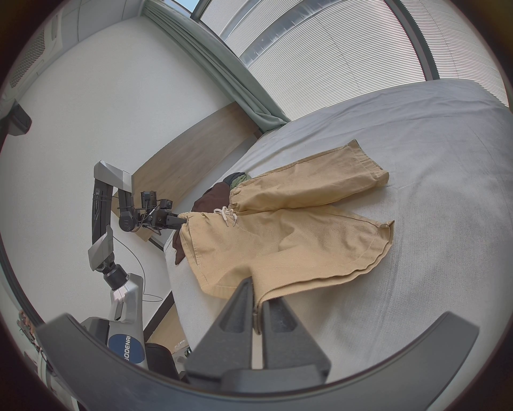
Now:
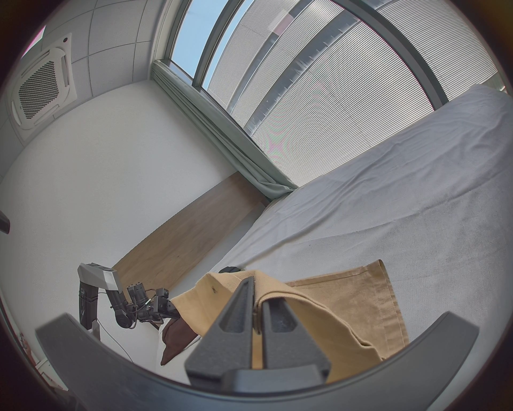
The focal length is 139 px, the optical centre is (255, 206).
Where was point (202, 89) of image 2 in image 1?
[200, 21]
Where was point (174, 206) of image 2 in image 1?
[173, 132]
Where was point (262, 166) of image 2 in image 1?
[259, 97]
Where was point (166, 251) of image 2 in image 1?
[168, 173]
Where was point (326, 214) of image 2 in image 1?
[318, 130]
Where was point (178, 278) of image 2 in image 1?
[180, 197]
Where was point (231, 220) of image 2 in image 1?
[227, 146]
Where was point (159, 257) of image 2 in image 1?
[160, 179]
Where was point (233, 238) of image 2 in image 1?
[229, 163]
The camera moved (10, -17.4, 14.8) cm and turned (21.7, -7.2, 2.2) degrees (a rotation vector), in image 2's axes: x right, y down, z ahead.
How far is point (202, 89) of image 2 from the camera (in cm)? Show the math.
In image 1: (200, 21)
Lens distortion: too large to triangulate
Depth ≈ 121.5 cm
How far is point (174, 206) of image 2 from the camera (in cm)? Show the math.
In image 1: (173, 132)
Lens distortion: too large to triangulate
Depth ≈ 102.5 cm
